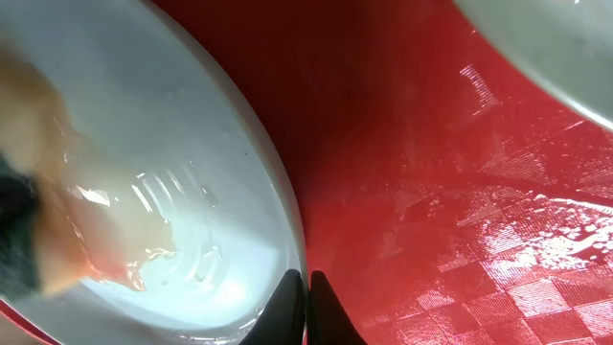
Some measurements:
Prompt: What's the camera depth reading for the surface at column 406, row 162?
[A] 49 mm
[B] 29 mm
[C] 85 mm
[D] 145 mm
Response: C

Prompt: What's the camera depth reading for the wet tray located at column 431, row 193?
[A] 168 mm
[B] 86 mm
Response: B

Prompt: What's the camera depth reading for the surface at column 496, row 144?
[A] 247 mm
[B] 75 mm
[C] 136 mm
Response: B

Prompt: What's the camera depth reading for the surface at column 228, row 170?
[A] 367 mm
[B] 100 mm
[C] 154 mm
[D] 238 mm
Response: B

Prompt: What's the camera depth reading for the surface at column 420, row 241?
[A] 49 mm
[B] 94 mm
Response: B

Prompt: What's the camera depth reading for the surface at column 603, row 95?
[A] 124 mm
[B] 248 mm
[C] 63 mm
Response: C

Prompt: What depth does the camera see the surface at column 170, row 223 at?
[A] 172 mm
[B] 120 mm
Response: B

